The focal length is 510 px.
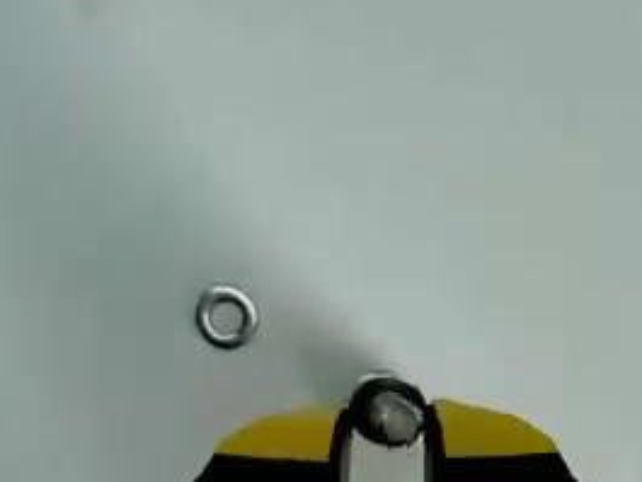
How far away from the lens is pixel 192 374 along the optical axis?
0.509 feet

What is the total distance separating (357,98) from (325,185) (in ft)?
0.112

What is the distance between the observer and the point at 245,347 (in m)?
0.157

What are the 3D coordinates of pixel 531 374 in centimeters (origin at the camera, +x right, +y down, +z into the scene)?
(6.7, 4.5, 15.4)

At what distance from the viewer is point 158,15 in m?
0.184

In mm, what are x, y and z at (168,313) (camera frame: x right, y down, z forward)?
(-49, 24, 159)

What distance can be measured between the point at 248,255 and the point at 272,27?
0.087 metres

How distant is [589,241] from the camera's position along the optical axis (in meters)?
0.163

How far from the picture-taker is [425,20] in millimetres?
182

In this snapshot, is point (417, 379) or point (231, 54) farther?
point (231, 54)

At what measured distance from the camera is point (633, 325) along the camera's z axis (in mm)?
156

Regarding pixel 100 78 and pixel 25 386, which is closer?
pixel 25 386

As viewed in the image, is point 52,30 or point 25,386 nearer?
point 25,386

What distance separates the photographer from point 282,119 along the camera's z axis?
173 mm

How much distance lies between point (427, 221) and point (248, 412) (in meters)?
0.084

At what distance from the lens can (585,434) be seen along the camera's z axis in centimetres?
14.8

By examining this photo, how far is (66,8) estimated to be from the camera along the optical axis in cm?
18.6

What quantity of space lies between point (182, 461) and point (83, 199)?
0.094 m

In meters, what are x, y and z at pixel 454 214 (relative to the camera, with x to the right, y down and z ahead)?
(0.044, -0.008, 0.165)

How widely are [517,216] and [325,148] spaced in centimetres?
6.9

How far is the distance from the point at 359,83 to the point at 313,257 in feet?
0.212
